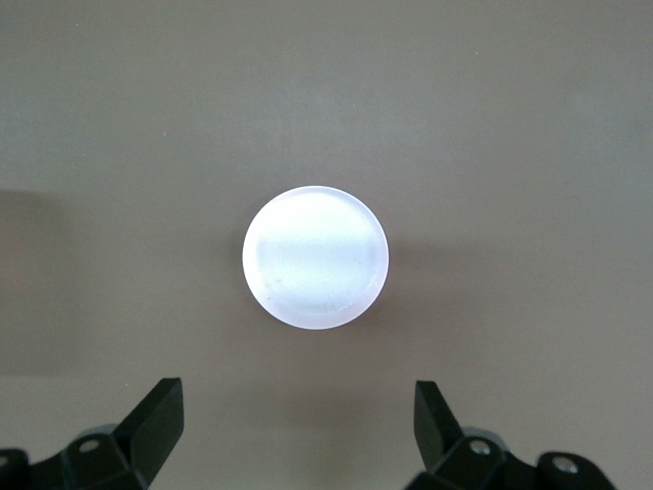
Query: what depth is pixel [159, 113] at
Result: 49.5 cm
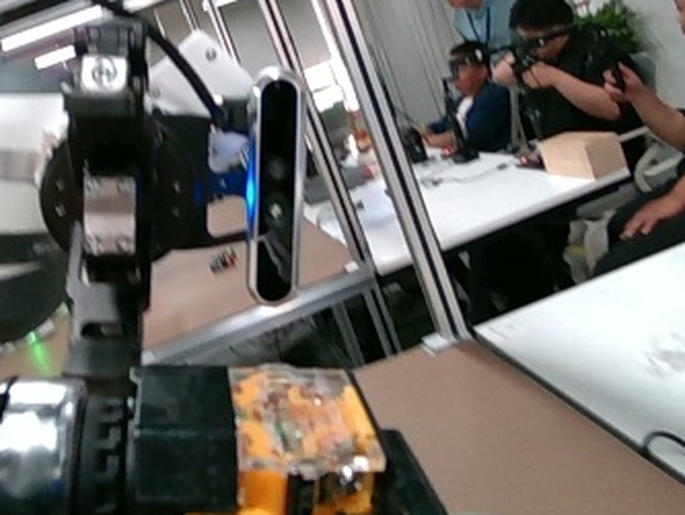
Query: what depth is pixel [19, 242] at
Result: 38.2 cm
